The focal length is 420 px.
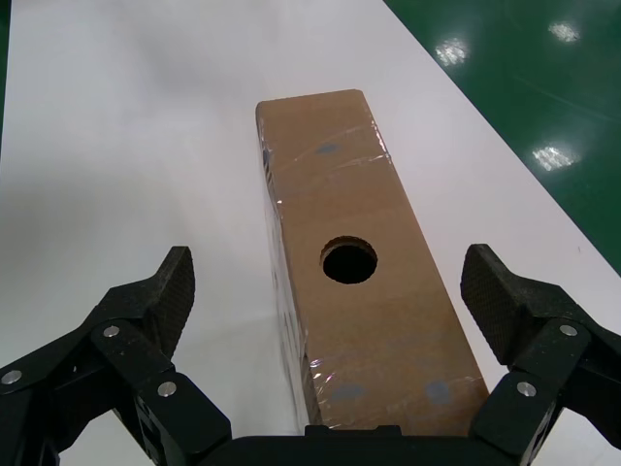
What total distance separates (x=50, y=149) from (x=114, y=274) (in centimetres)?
20.7

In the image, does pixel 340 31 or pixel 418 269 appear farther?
pixel 340 31

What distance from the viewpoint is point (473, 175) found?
491 mm

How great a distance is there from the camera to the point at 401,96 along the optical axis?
1.846ft

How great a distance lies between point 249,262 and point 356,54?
14.49 inches

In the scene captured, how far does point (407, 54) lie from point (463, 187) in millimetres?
249

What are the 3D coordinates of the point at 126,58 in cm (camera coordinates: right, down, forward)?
(-26.2, -24.8, 59.8)

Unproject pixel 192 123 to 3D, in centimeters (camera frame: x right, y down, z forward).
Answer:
(-14.6, -13.5, 52.3)

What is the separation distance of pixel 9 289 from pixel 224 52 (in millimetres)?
412

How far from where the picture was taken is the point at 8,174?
0.48 m

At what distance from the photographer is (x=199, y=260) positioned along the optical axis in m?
0.42

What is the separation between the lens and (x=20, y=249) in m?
0.42

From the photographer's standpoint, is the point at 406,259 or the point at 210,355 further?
the point at 210,355

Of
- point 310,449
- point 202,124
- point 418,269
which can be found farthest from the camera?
point 202,124

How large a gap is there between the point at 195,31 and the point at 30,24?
0.26m

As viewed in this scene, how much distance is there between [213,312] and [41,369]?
1.014 ft

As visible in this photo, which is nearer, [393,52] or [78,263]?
[78,263]

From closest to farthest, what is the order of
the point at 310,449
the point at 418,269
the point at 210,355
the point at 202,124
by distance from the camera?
1. the point at 310,449
2. the point at 418,269
3. the point at 210,355
4. the point at 202,124

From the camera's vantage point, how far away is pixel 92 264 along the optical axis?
1.362ft

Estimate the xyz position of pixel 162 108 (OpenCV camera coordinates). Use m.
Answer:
(-0.190, -0.160, 0.540)

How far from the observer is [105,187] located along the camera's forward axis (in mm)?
468

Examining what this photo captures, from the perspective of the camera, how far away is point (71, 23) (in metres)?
0.65

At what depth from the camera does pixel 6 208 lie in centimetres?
45.3
